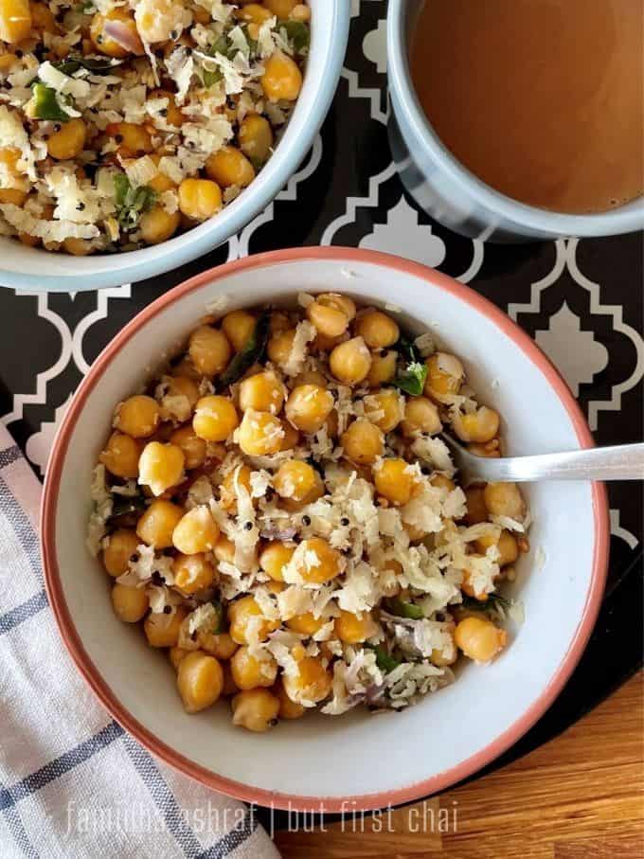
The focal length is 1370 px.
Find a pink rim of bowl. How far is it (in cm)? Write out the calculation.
Pixel: (240, 787)
Endpoints: (112, 342), (519, 735)
Apparent size = √((519 - 112)² + (735 - 342)²) = 566 px
Physical size ≈ 13.2 cm
Distance = focal length × physical size / apparent size = 1370 × 13.2 / 566 = 32.0 cm
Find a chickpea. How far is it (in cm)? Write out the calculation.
Pixel: (199, 681)
Endpoints: (197, 712), (201, 652)
Apparent size = √((201 - 197)² + (712 - 652)²) = 60 px
Physical size ≈ 1.5 cm
Distance = focal length × physical size / apparent size = 1370 × 1.5 / 60 = 34.2 cm
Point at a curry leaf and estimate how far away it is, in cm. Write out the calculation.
Pixel: (248, 352)
Endpoints: (224, 386), (268, 315)
Apparent size = √((268 - 224)² + (386 - 315)²) = 84 px
Physical size ≈ 2.1 cm
Distance = focal length × physical size / apparent size = 1370 × 2.1 / 84 = 34.2 cm
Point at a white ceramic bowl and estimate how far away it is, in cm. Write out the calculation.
Pixel: (352, 737)
Endpoints: (227, 790), (470, 290)
Apparent size = √((470 - 227)² + (790 - 290)²) = 556 px
Physical size ≈ 13.3 cm
Distance = focal length × physical size / apparent size = 1370 × 13.3 / 556 = 32.8 cm
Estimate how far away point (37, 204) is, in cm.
33.6
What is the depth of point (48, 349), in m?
0.372
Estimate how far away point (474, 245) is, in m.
0.374
